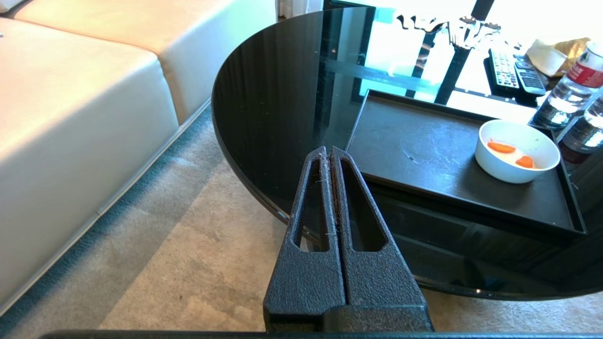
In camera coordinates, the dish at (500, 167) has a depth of 480 millimeters.
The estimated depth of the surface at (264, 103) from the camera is 618 millimeters.
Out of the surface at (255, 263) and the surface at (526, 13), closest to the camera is the surface at (255, 263).
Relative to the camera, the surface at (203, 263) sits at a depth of 854 millimeters.
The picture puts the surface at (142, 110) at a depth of 828 millimeters.
